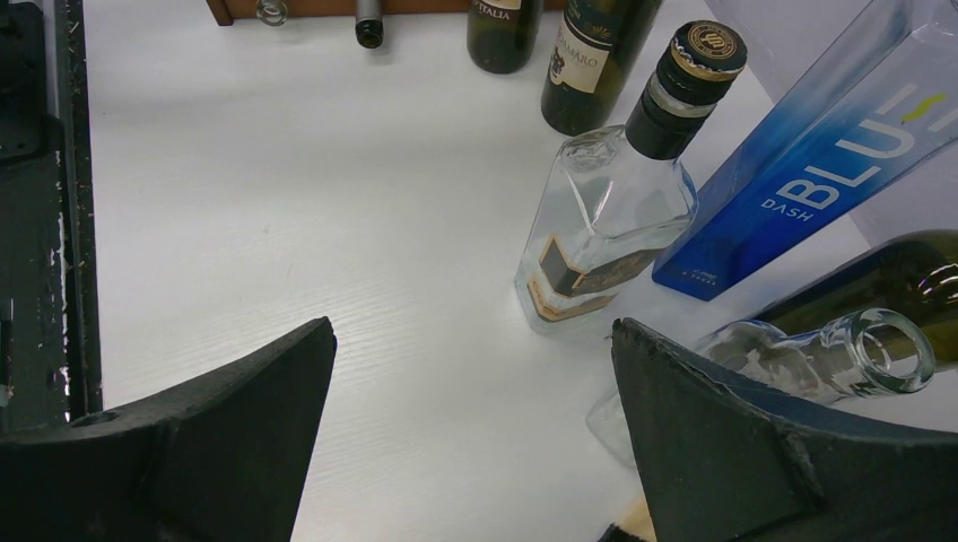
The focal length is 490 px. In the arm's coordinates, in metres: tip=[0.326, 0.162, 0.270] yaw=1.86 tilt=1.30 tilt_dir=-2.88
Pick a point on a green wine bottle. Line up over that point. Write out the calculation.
Green wine bottle: pixel (899, 279)
Where the gripper would land: (442, 423)
Offset right in the image ≈ 0.239 m
Offset up in the image ≈ 0.056 m
Image right, in the arm's axes = (cos(yaw), sin(yaw)) = (cos(1.86), sin(1.86)) = (-0.285, 0.958)
Image up, in the arm's axes = (-sin(yaw), cos(yaw)) = (-0.958, -0.285)
Move = offset right * image right + offset up * image up = 0.239 * (-0.285, 0.958) + 0.056 * (-0.958, -0.285) = (-0.122, 0.213) m
Goal = tip + move = (0.326, 0.162) + (-0.122, 0.213) = (0.204, 0.375) m
Length of the move = sqrt((-0.122)^2 + 0.213^2) = 0.245 m
Already lined up (within 0.02 m)? 0.245 >= 0.02, so no
